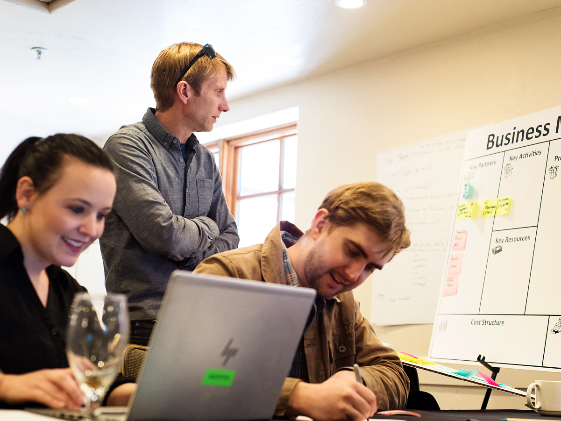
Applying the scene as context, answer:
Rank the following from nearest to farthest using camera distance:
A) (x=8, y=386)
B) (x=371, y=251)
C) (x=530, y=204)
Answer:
(x=8, y=386)
(x=371, y=251)
(x=530, y=204)

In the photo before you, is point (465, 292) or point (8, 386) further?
point (465, 292)

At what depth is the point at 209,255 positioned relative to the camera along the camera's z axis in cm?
187

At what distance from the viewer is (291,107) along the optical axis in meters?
4.39

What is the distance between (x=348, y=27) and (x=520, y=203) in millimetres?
1502

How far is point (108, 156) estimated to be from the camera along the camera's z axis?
1.16 metres

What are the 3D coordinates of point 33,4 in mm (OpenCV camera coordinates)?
(-1420, -1184, 3294)

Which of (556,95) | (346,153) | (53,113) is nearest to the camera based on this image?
(556,95)

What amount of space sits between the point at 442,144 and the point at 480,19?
75 centimetres

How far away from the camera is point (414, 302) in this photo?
347 cm

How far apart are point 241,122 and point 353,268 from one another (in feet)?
11.5

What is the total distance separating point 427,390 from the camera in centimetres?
337

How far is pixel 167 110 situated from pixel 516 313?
5.55ft

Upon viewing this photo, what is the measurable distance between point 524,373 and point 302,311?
8.15 ft

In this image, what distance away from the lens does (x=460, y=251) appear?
2810 millimetres

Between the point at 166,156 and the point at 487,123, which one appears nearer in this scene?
the point at 166,156

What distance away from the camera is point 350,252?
1.37m

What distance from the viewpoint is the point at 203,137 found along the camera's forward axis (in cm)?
516

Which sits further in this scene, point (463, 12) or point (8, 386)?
point (463, 12)

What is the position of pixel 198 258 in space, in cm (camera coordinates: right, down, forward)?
(-26, 15, 181)

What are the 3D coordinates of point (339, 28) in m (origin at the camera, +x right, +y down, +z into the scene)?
(0.36, -1.09, 3.43)

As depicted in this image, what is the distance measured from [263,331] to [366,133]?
3.23 m

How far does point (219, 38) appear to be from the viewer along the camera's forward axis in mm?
3589
